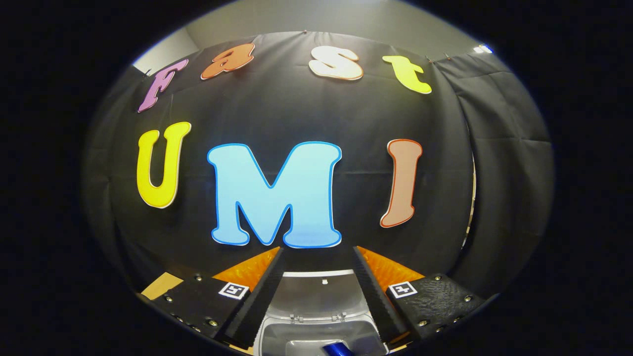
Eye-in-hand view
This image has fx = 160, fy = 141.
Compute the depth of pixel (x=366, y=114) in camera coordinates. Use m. 0.394 meters
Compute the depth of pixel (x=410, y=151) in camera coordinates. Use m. 0.420 meters
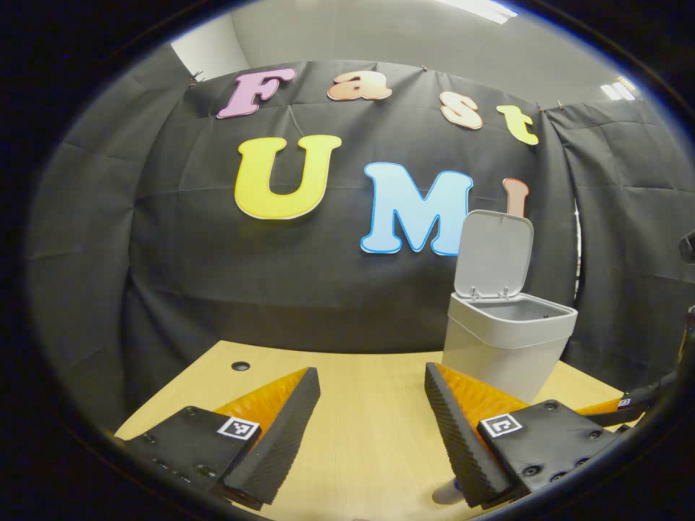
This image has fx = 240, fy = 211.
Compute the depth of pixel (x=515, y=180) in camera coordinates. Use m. 0.633 meters
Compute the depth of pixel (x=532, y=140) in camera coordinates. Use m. 0.622 meters
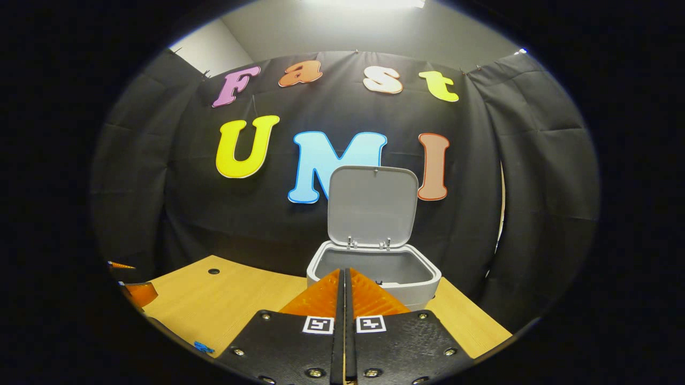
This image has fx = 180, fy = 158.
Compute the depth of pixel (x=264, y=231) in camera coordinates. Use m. 0.614 meters
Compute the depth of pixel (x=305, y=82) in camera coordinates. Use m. 0.603 meters
